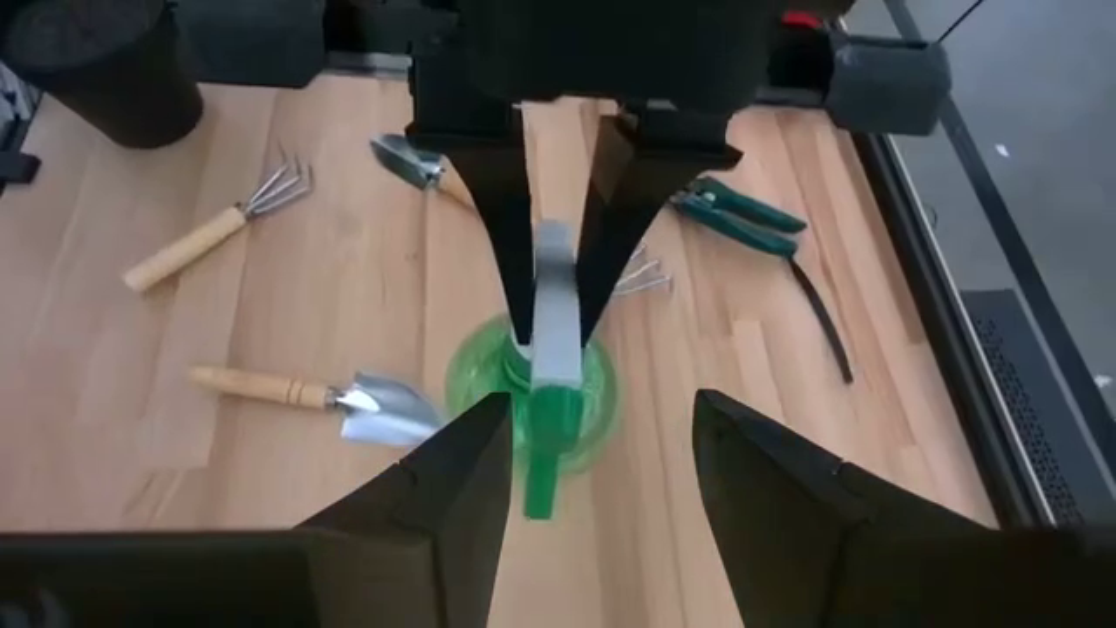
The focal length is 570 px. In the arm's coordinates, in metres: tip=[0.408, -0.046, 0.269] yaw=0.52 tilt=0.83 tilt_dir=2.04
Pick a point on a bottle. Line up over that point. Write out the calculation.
Bottle: pixel (536, 393)
Going straight down, the gripper lands at: (547, 547)
Error right in the picture ≈ -0.013 m
Error up in the picture ≈ 0.018 m
Picture right, in the arm's axes = (cos(yaw), sin(yaw)) = (cos(0.52), sin(0.52)) = (0.868, 0.497)
Picture up, in the arm's axes = (-sin(yaw), cos(yaw)) = (-0.497, 0.868)
Move = error right · picture right + error up · picture up = -0.013 · (0.868, 0.497) + 0.018 · (-0.497, 0.868) = (-0.020, 0.009) m
New position = tip + move = (0.408, -0.046) + (-0.020, 0.009) = (0.388, -0.037) m
Length of the move = √((-0.020)² + 0.009²) = 0.022 m
Lined up to begin with (within 0.02 m)? 0.022 ≥ 0.02, so no
